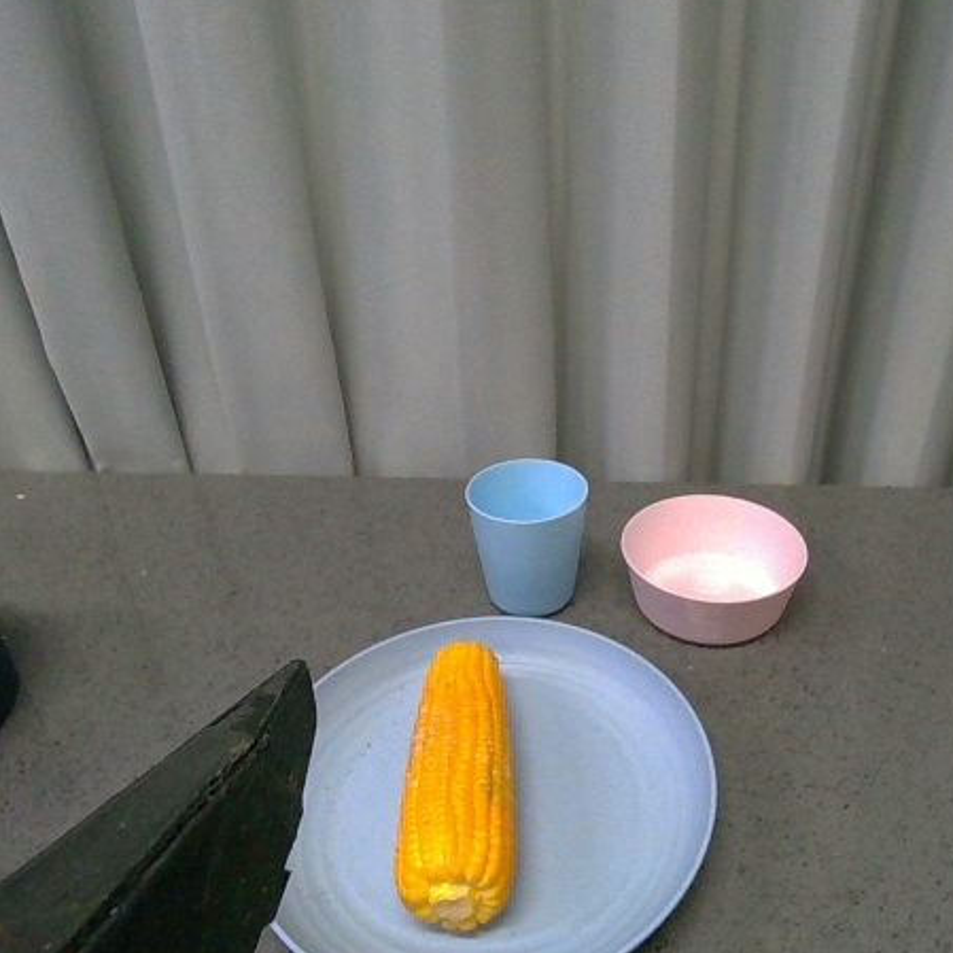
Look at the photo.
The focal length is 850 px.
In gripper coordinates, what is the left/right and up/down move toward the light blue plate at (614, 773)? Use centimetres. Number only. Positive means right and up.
1.1, -27.2
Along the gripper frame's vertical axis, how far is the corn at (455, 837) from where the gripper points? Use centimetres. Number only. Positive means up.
-23.0
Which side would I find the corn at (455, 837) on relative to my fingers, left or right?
left
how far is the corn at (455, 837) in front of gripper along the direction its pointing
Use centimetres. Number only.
15.6
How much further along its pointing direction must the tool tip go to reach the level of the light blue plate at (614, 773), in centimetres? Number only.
22.7
